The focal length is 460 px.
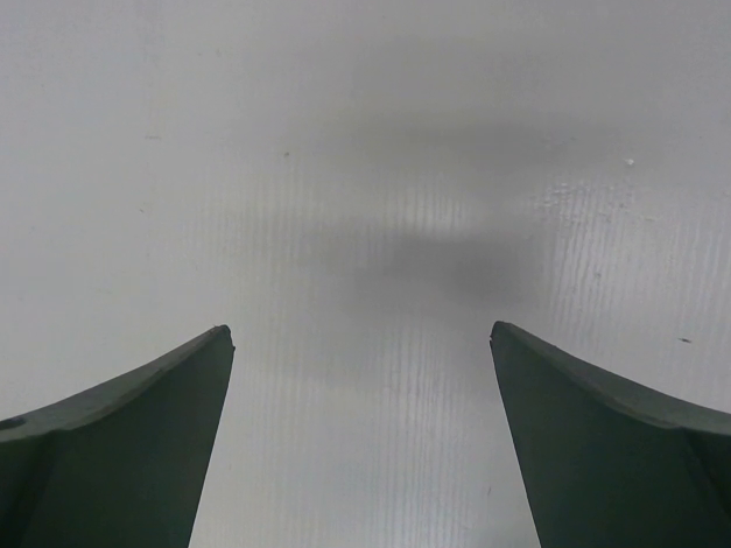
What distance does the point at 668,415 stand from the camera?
2.85 inches

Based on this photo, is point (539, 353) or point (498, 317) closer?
point (539, 353)

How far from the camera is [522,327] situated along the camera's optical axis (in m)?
0.227

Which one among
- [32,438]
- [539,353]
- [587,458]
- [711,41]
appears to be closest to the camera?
[32,438]

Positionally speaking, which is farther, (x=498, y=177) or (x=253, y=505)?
(x=253, y=505)

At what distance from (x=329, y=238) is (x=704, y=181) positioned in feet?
0.575

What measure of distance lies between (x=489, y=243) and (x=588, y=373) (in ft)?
0.435

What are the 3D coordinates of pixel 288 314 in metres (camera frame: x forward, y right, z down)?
(0.255, -0.043, 0.022)

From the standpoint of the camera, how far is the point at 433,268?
0.233 meters

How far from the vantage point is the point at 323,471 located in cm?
26.4

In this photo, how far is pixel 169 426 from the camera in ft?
0.337

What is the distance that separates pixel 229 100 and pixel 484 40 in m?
0.136

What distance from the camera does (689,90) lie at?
7.73 inches

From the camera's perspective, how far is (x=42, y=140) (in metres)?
0.282

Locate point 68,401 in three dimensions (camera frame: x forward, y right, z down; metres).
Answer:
(0.088, -0.058, 0.025)

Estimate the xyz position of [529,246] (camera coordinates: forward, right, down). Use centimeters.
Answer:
(22.0, 8.0, -1.4)

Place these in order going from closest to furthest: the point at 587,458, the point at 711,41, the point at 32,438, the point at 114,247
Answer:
the point at 32,438, the point at 587,458, the point at 711,41, the point at 114,247

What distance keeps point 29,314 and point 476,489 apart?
0.304m

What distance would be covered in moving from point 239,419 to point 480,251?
0.565 ft

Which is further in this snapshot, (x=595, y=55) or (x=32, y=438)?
(x=595, y=55)

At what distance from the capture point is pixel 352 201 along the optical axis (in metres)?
0.238

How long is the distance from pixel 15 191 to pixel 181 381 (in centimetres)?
26.8

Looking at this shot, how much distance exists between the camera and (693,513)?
0.201 ft
